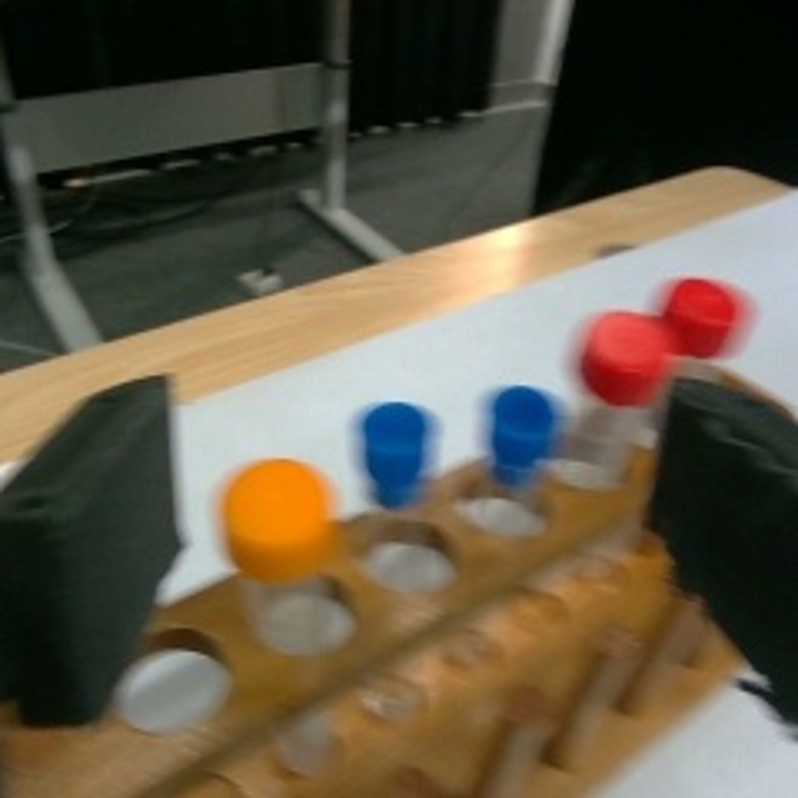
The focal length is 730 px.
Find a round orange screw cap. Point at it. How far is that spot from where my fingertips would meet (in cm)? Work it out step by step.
Where the fingertips would meet: at (410, 448), depth ~ 11.4 cm
Round orange screw cap: at (277, 503), depth ~ 12.7 cm
Ahead = object depth - fingertip depth = 12.7 - 11.4 = 1.3 cm
Right of the fingertips ~ -2.2 cm
Down from the fingertips ~ 1.1 cm
Straight-line distance = sqrt(ahead**2 + right**2 + down**2) = sqrt(1.3**2 + (-2.2)**2 + 1.1**2) = 2.8 cm
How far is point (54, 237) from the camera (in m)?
1.81
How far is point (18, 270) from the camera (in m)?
1.70
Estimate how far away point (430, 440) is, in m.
0.15
